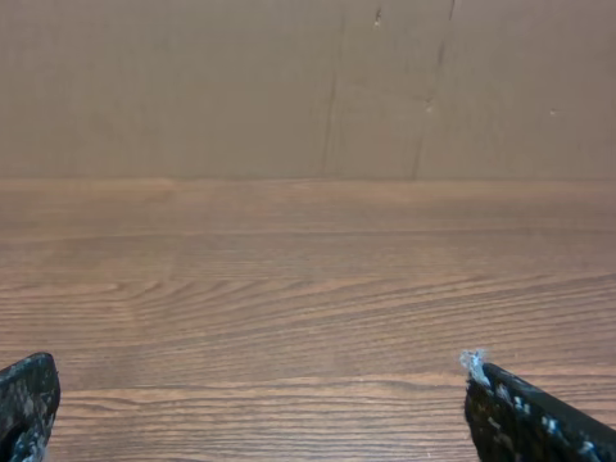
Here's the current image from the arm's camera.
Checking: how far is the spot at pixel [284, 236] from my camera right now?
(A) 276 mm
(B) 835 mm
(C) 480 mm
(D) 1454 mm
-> C
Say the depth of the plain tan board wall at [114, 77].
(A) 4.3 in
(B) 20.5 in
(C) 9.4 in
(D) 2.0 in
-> B
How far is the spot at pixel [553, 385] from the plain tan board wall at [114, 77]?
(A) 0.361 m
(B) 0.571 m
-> B
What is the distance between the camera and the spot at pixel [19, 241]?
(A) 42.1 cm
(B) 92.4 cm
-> A
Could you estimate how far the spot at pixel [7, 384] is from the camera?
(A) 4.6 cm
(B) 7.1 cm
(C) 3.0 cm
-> B
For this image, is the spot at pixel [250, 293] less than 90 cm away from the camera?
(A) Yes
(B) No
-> A
